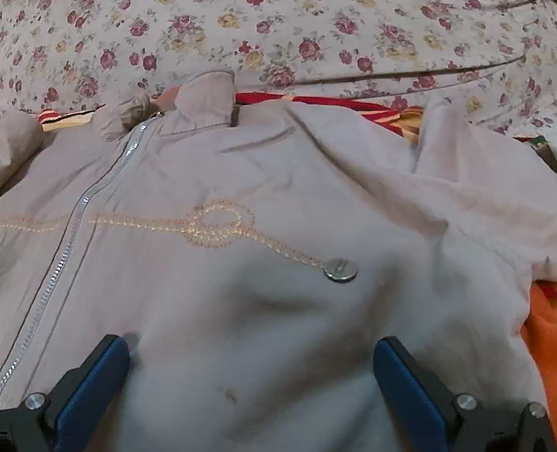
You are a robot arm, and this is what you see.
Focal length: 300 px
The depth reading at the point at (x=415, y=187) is 14.7 cm.
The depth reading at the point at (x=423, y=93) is 31.6 cm.
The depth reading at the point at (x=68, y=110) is 32.3 cm.
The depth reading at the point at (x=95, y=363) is 7.2 cm.
